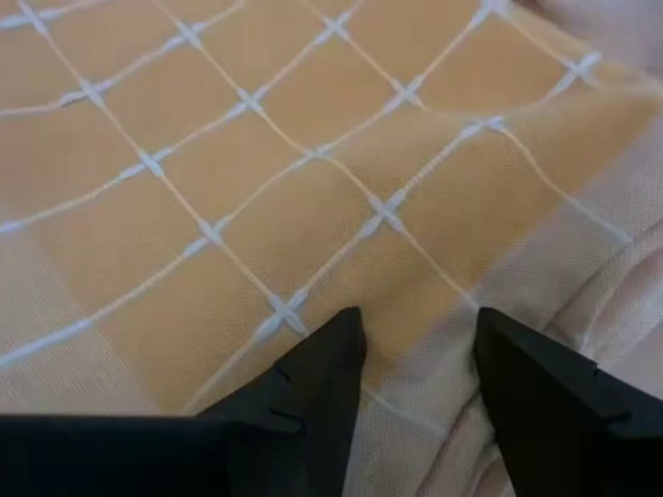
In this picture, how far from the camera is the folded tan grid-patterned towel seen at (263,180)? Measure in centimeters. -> 12.8 centimeters or so.
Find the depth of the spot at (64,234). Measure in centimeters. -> 12.9 centimeters or so.
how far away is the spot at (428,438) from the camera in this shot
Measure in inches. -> Close to 3.7 inches.
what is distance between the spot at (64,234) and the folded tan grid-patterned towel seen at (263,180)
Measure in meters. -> Looks like 0.057 meters.
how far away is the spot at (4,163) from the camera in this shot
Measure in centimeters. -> The depth is 13.8 centimeters.
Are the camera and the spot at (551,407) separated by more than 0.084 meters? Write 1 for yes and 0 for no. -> 0
